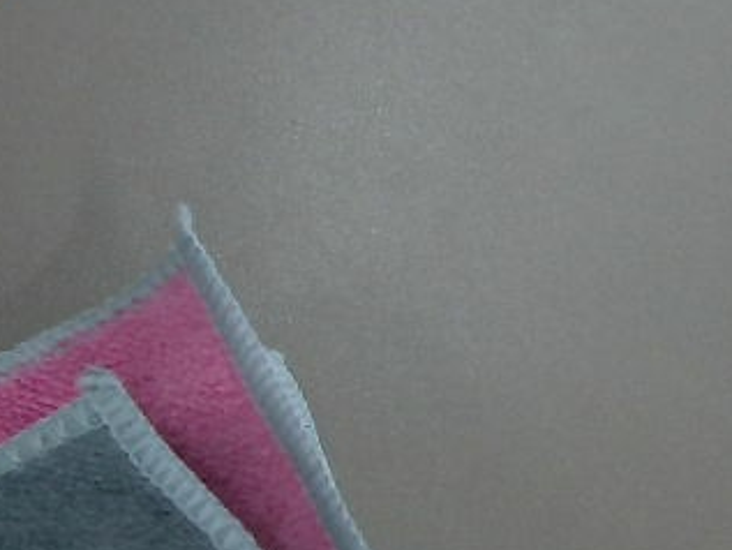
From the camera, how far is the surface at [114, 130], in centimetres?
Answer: That's 24.3 centimetres.
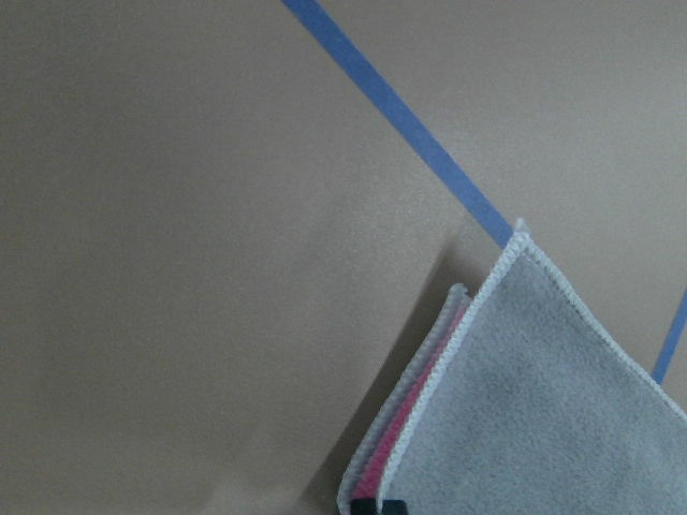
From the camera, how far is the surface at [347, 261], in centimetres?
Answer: That's 17.1 centimetres.
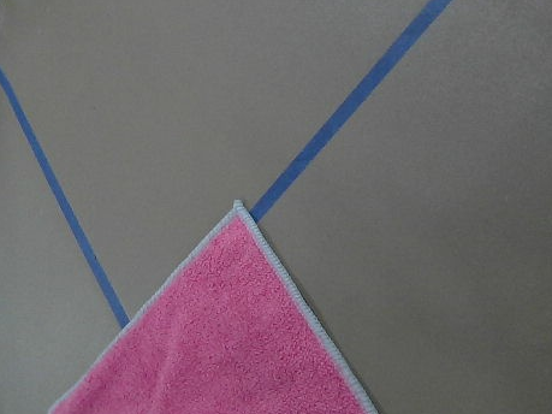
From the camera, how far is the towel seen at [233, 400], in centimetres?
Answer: That's 33.7 centimetres.
